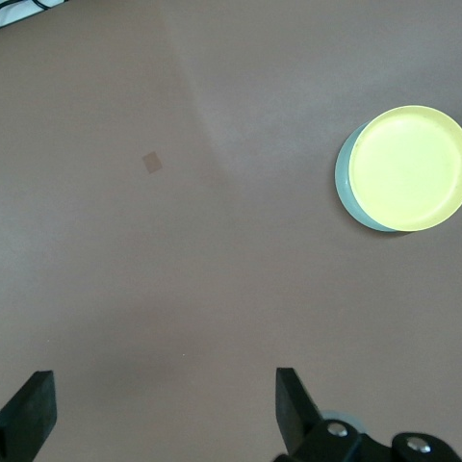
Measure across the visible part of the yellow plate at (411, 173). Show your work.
True size ~ 18.2 cm
Edges: (411, 106), (411, 230)
Size in pixels = 230 - 106 = 124 px
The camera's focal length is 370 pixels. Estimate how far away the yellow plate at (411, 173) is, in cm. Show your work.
Depth = focal length * true size / size in pixels = 370 * 18.2 / 124 = 54.3 cm
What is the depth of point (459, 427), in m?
0.605
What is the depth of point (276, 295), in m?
0.602
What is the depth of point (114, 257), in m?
0.607
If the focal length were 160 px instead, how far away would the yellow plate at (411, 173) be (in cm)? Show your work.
Depth = focal length * true size / size in pixels = 160 * 18.2 / 124 = 23.5 cm
